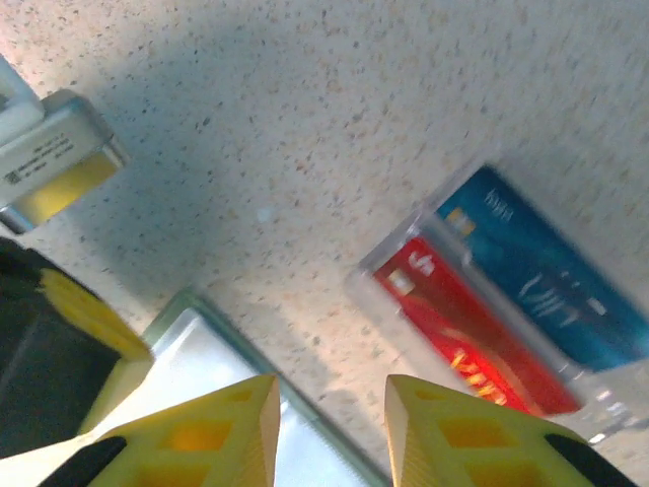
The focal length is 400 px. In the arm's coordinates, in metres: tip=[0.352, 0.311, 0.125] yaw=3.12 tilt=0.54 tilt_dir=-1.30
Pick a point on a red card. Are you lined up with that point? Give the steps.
Red card: at (505, 374)
Where the gripper would land: (368, 328)
Offset right in the image ≈ 0.056 m
Offset up in the image ≈ -0.012 m
Image right, in the arm's axes = (cos(yaw), sin(yaw)) = (cos(3.12), sin(3.12)) = (-1.000, 0.022)
Image up, in the arm's axes = (-sin(yaw), cos(yaw)) = (-0.022, -1.000)
Move = offset right * image right + offset up * image up = 0.056 * (-1.000, 0.022) + (-0.012) * (-0.022, -1.000) = (-0.056, 0.013) m
Goal = tip + move = (0.352, 0.311) + (-0.056, 0.013) = (0.296, 0.324) m
Distance to move = sqrt((-0.056)^2 + 0.013^2) = 0.057 m
Lined up (within 0.02 m)? 0.057 >= 0.02, so no
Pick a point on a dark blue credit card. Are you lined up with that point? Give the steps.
Dark blue credit card: at (539, 269)
Where the gripper would land: (368, 328)
Offset right in the image ≈ 0.065 m
Offset up in the image ≈ 0.029 m
Image right, in the arm's axes = (cos(yaw), sin(yaw)) = (cos(3.12), sin(3.12)) = (-1.000, 0.022)
Image up, in the arm's axes = (-sin(yaw), cos(yaw)) = (-0.022, -1.000)
Move = offset right * image right + offset up * image up = 0.065 * (-1.000, 0.022) + 0.029 * (-0.022, -1.000) = (-0.066, -0.028) m
Goal = tip + move = (0.352, 0.311) + (-0.066, -0.028) = (0.286, 0.283) m
Distance to move = sqrt((-0.066)^2 + (-0.028)^2) = 0.072 m
Lined up (within 0.02 m)? 0.072 >= 0.02, so no
